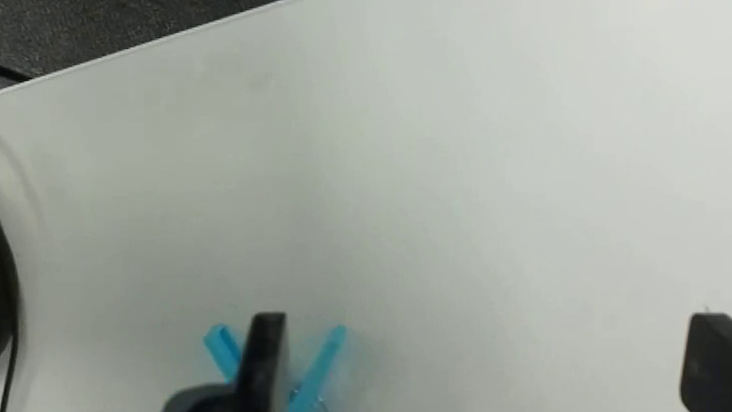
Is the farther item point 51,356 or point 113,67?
point 51,356

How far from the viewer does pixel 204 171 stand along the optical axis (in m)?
0.412

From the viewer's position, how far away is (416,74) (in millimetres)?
390

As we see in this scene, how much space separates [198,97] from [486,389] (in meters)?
0.233

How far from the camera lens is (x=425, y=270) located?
1.347 feet

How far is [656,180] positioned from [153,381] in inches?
12.24

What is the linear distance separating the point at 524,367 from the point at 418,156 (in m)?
0.135

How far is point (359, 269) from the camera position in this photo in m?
0.415

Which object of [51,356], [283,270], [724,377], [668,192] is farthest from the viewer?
[51,356]

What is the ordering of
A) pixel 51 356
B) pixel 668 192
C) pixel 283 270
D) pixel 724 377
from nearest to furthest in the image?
pixel 724 377 → pixel 668 192 → pixel 283 270 → pixel 51 356

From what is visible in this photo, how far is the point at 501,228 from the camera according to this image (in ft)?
1.316

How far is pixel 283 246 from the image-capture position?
0.416 metres

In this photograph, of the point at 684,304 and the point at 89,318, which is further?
the point at 89,318

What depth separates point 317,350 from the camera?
42.8 cm

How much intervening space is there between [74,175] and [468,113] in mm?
226

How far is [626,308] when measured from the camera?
40.4 centimetres

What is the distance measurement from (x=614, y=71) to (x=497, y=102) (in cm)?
5.9

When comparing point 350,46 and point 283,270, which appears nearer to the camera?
point 350,46

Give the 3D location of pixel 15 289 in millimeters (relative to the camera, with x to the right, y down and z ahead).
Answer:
(-213, 51, 438)

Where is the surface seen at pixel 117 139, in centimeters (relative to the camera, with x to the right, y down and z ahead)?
(-14.1, -3.7, 41.4)

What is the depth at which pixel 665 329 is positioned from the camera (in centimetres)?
40.5

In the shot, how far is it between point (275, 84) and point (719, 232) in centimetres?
24.6

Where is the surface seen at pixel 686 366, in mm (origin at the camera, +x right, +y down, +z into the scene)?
(69, 35, 160)
